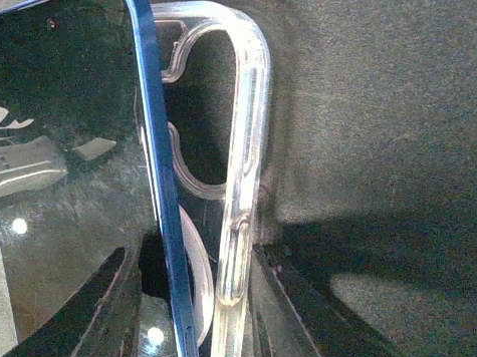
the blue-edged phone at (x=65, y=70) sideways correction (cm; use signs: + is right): -3.3
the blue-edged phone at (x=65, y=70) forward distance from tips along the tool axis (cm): 2.4
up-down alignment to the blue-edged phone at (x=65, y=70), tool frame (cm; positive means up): 4.2
